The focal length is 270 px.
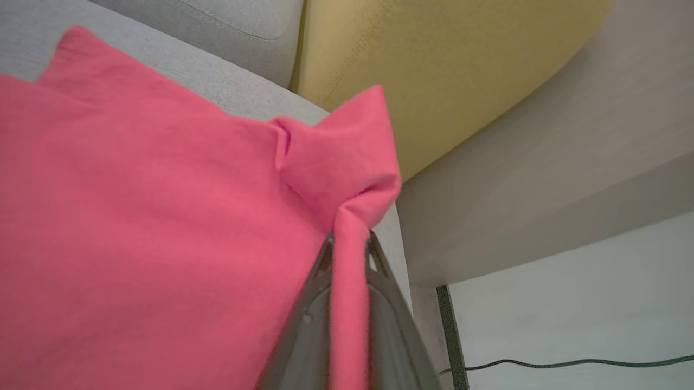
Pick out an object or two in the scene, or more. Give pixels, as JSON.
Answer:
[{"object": "cable", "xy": [569, 363]}, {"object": "garment", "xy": [162, 227]}]

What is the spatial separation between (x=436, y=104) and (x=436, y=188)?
0.176 meters

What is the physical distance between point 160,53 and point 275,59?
0.646 feet

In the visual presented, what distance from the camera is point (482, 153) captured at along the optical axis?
468 mm

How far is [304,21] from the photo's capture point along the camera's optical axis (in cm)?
48.0

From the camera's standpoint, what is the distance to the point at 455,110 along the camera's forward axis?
1.415ft

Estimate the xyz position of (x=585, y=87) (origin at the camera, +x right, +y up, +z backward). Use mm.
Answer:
(332, 180, -356)

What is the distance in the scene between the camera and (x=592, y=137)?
350 mm

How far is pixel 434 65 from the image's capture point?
36.2cm

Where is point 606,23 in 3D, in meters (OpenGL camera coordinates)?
(0.358, 0.267, -0.342)

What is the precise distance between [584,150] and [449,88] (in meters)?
0.204

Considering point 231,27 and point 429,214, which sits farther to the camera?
point 429,214

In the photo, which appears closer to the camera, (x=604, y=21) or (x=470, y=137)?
(x=604, y=21)

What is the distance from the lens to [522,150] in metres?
0.414

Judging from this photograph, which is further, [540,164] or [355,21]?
[540,164]

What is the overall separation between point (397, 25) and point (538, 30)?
18.3 centimetres

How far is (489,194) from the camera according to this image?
45.0 cm

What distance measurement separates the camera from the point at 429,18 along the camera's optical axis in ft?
1.027
